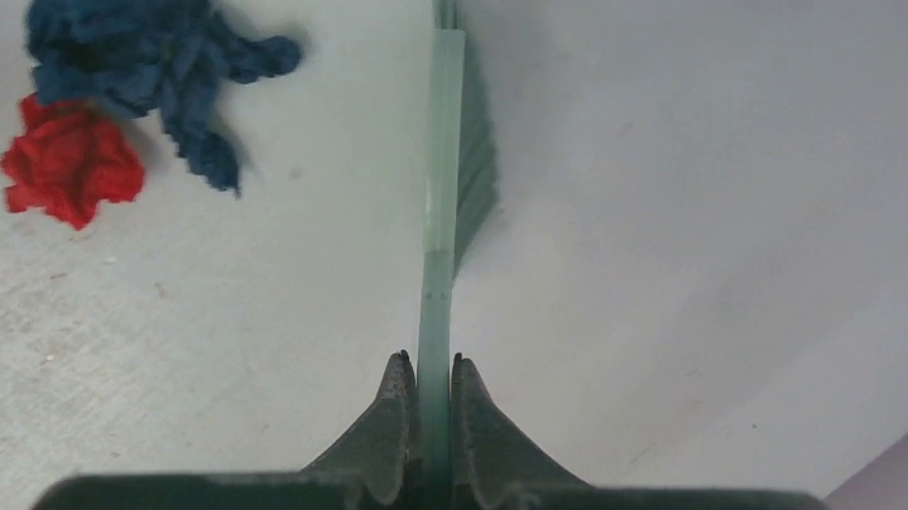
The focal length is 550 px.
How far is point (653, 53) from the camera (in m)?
0.263
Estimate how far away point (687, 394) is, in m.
0.388
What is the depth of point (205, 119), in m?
0.207
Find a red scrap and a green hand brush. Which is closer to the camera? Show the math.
Red scrap: pixel (72, 167), depth ~ 19.0 cm
Green hand brush: pixel (460, 189), depth ~ 25.9 cm
Comparison: 19.0 < 25.9
Answer: red scrap
